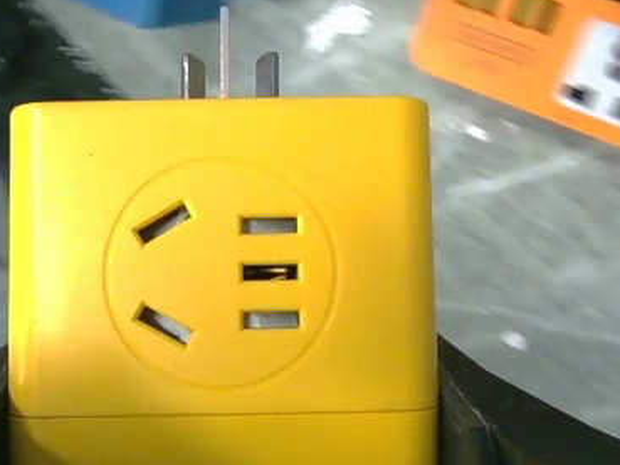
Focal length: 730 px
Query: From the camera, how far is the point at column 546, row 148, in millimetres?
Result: Approx. 328 millimetres
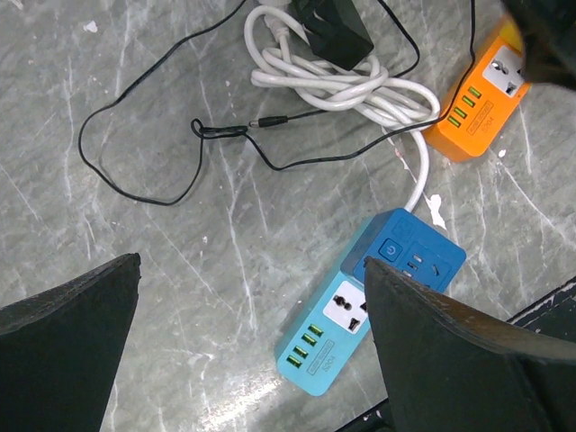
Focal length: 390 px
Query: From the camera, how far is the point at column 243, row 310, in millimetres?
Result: Approx. 350 millimetres
